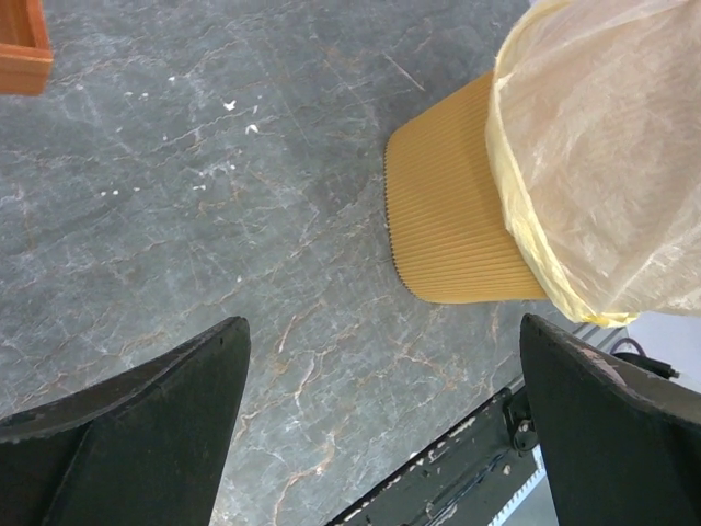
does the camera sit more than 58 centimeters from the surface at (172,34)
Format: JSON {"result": false}
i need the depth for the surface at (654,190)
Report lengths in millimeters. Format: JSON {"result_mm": 271}
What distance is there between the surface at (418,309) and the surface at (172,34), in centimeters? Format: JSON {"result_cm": 32.7}
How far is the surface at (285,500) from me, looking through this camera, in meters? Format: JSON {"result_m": 0.368}
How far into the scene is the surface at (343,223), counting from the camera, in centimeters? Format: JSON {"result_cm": 44.6}
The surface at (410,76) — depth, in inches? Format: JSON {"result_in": 21.2}
